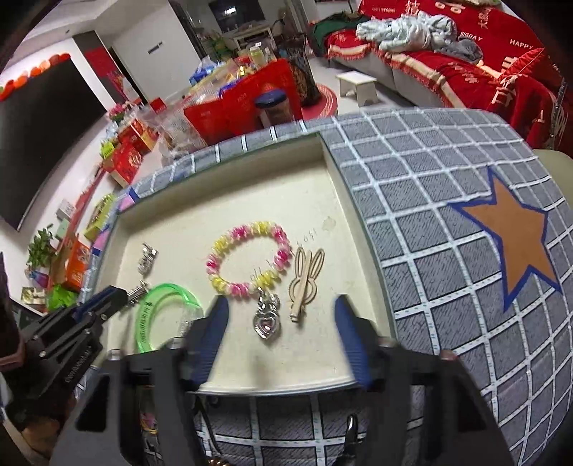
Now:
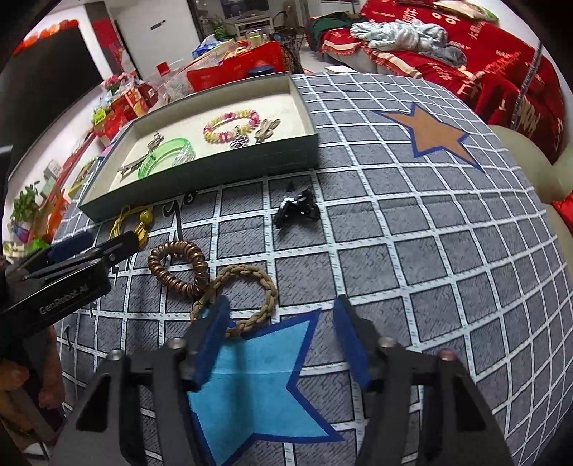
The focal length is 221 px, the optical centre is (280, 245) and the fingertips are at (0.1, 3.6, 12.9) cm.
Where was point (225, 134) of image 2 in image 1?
[241, 288]
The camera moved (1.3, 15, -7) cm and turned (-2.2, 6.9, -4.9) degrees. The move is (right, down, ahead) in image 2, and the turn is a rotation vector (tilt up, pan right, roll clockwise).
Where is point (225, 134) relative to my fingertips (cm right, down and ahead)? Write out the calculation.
Match in image 1: (241, 288)
Lens distortion: too large to triangulate
Depth by eye ~ 22.7 cm
Right of the camera ~ -6.3 cm
Down from the camera ~ -12.7 cm
From the fingertips = (right, down, depth) - fingertips = (-6.3, -12.7, 22.7) - (0.1, 3.6, 12.9) = (-6.4, -16.3, 9.8) cm
Is that point where the fingertips would close? no
